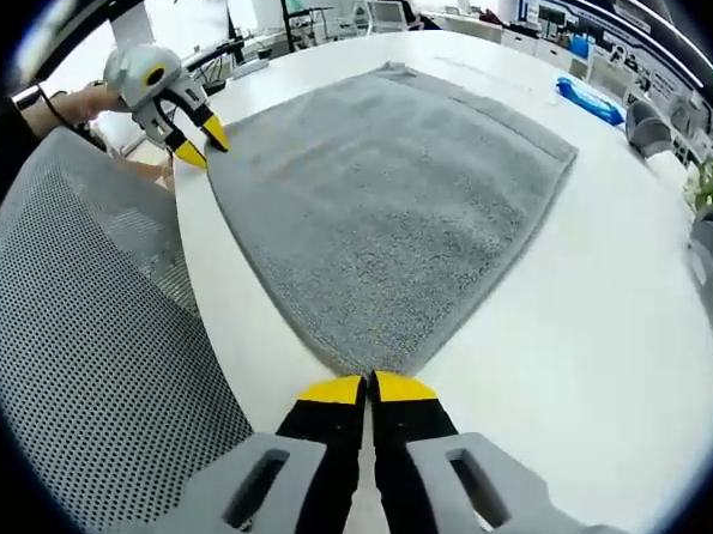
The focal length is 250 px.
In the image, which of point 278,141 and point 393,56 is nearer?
point 278,141

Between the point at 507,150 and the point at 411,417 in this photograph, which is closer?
the point at 411,417

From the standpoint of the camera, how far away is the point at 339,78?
0.350 m

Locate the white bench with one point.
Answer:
[587,305]

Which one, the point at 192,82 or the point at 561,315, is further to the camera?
the point at 192,82

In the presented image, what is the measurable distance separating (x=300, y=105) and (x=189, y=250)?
0.246 m

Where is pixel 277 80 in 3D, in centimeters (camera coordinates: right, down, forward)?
(-16.7, -38.5, 40.1)

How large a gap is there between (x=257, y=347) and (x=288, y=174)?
152mm

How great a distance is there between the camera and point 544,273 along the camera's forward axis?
13.8 cm

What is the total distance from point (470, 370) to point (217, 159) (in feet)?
1.060

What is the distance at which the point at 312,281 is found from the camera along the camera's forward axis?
15.7 cm

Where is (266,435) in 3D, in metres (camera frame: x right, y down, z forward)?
(-0.025, 0.047, 0.056)

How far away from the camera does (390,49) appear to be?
0.467 metres

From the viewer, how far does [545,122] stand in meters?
0.238

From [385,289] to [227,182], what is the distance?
0.643 feet

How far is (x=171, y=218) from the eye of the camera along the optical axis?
8.98 inches

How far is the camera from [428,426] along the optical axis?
64mm

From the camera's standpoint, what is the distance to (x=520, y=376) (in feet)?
0.363
